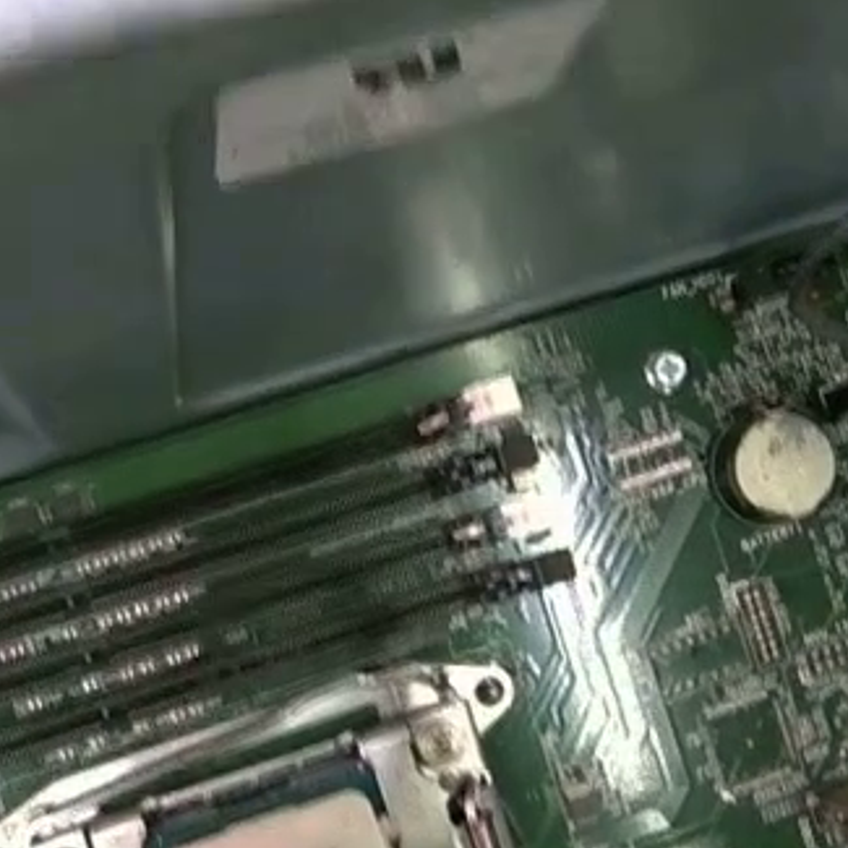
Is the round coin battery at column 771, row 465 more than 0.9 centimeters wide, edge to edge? Yes
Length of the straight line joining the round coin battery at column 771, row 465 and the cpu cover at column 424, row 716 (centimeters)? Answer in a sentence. The round coin battery at column 771, row 465 and the cpu cover at column 424, row 716 sit about 8.0 centimeters from each other.
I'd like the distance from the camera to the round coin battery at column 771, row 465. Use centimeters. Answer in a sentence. From the viewpoint of this photo, the round coin battery at column 771, row 465 is 19.2 centimeters away.
